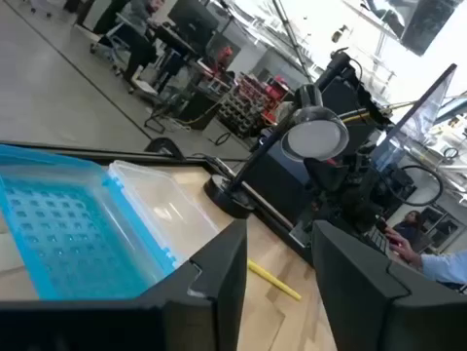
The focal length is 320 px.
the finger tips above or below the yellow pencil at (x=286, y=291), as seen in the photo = Above.
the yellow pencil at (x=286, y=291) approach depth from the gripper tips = 32.0 cm.
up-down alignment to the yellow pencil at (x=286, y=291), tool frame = 28.9 cm down.
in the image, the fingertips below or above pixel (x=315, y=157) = Below.
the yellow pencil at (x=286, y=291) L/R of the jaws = Right.
